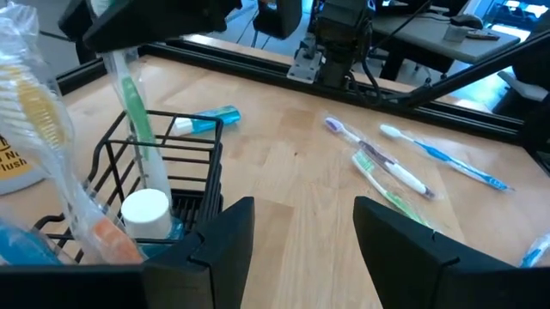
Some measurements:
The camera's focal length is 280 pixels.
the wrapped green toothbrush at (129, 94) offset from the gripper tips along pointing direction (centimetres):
7.5
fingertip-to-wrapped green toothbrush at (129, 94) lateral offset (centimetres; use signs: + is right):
-10.1
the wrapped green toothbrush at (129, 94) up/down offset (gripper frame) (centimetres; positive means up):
3.4
